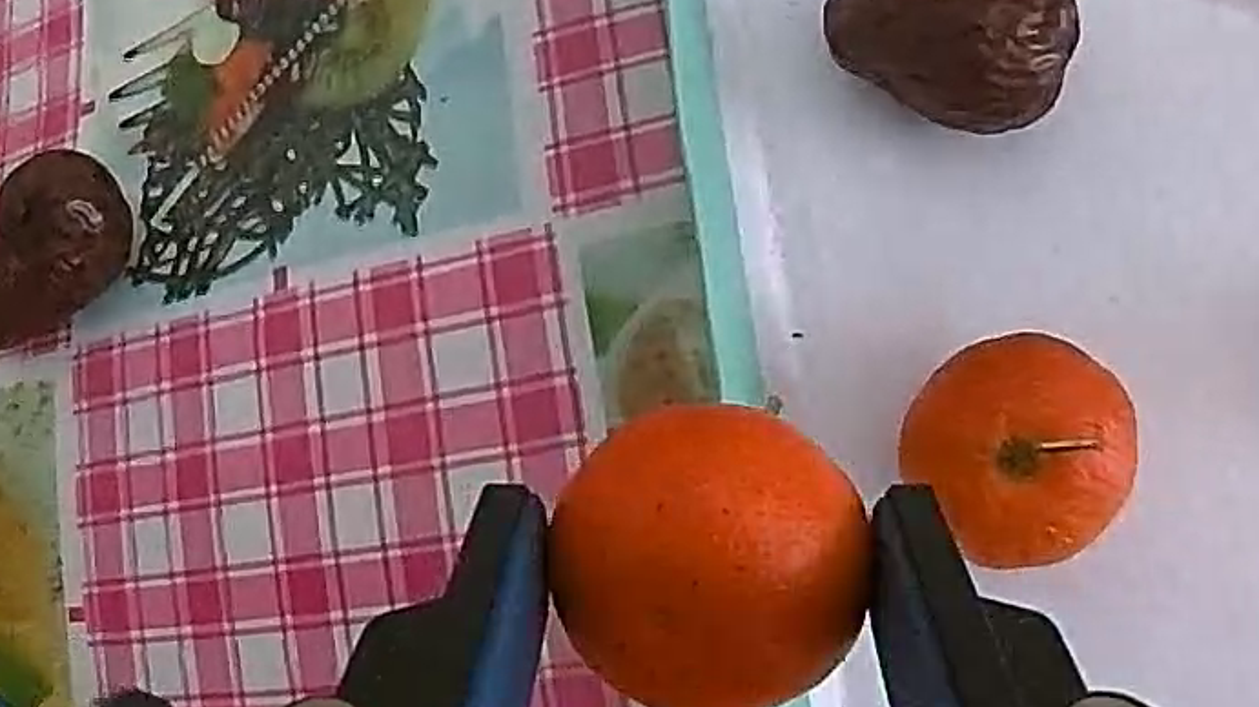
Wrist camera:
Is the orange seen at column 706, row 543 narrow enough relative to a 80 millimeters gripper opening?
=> yep
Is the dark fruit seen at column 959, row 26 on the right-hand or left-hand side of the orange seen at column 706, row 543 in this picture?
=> right
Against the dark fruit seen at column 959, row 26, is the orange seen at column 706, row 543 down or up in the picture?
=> down
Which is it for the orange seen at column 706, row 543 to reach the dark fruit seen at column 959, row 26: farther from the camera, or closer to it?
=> farther
